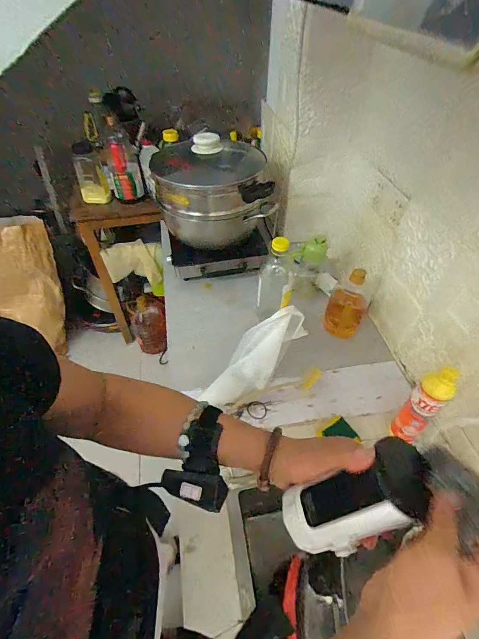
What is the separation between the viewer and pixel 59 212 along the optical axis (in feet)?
5.70

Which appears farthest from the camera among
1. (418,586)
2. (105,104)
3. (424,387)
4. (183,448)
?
(105,104)

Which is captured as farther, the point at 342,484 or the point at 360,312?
the point at 360,312

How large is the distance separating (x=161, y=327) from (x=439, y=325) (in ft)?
4.13

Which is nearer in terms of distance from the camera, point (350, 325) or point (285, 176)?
point (350, 325)

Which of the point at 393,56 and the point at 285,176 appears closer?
the point at 393,56

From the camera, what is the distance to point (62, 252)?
153.5 centimetres

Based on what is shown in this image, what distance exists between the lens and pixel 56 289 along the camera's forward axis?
5.144 ft

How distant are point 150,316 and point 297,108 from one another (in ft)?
3.68

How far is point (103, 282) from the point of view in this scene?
61.50 inches

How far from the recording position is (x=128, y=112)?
1.22m

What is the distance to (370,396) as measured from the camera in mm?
740

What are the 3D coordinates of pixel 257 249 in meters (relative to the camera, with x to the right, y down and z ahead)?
(0.052, -0.197, 0.919)

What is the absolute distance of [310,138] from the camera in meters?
0.89

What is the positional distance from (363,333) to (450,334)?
244 millimetres

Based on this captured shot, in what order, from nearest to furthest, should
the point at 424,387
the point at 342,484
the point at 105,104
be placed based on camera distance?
the point at 342,484
the point at 424,387
the point at 105,104

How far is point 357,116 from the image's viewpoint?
0.85m

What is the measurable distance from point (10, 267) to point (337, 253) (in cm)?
132.3

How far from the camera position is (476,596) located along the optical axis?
0.20m

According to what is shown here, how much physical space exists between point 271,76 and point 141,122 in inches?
20.59

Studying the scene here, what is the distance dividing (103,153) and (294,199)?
0.71 metres

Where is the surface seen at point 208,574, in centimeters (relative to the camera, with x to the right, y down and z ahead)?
(-5.0, 41.8, 53.5)

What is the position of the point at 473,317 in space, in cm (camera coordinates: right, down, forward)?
(44.6, -0.4, 59.4)
